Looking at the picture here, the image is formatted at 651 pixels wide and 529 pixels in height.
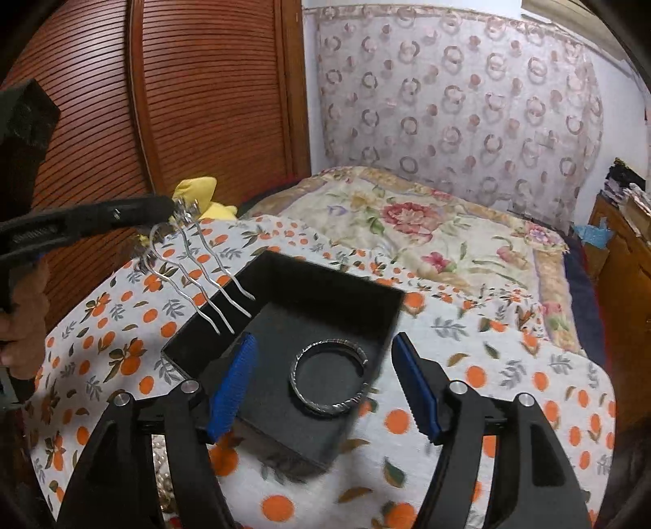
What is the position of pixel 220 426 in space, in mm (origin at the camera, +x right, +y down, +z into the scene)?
(-34, 50, 66)

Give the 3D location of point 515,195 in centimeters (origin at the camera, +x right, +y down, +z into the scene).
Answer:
(142.3, -59.3, 139.3)

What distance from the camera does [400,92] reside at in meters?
1.431

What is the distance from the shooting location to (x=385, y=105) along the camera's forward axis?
1.552 metres

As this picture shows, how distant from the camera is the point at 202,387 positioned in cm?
7.3

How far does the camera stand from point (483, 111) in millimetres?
1191

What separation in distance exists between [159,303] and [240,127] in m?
0.902

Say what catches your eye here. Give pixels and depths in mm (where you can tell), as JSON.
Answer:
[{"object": "black box", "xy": [337, 301], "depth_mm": 203}, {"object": "bangle", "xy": [328, 376]}, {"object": "silver comb", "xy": [199, 268], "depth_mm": 298}]

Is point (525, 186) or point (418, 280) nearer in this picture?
point (418, 280)

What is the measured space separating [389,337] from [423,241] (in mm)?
757

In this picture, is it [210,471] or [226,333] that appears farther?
[226,333]

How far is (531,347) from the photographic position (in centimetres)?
17.8

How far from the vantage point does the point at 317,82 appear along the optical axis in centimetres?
167.6

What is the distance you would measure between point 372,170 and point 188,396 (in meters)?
1.384

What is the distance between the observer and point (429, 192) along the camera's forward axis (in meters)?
1.138

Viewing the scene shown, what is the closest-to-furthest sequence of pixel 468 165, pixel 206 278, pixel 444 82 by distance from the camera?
pixel 206 278, pixel 444 82, pixel 468 165

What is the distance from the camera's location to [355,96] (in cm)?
161.8

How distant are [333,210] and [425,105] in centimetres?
127.5
